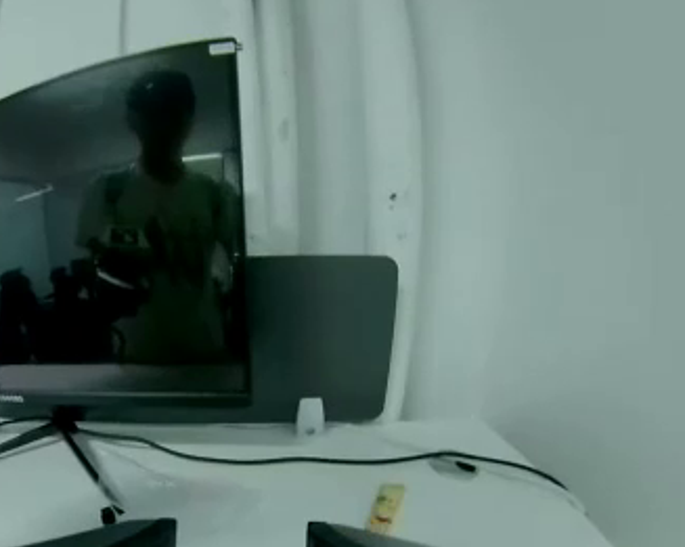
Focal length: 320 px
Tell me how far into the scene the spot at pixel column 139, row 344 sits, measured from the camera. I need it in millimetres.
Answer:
about 263 mm
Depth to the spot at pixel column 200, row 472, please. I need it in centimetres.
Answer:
about 30 cm
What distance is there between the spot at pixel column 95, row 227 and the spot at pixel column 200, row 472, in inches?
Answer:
about 12 in
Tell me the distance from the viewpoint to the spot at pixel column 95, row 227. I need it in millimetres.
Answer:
about 249 mm
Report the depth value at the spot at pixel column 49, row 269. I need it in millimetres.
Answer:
about 238 mm
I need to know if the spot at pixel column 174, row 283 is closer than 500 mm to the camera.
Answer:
yep
